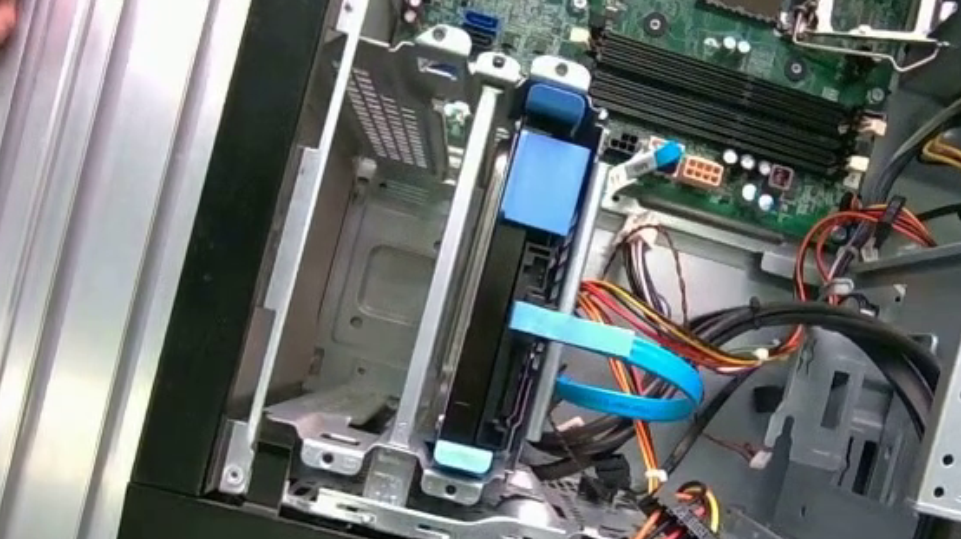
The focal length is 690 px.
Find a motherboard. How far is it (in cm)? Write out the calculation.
Location: (675, 23)
Endpoints: (403, 10), (881, 107)
Apparent size = sqrt((881 - 403)^2 + (107 - 10)^2) = 488 px
Real size: about 24.4 cm
Distance from the camera = focal length * real size / apparent size = 690 * 24.4 / 488 = 34.5 cm
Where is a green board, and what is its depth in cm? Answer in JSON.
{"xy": [540, 19], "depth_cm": 33.5}
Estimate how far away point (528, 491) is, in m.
0.249
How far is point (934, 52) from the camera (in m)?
0.325
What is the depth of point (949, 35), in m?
0.322
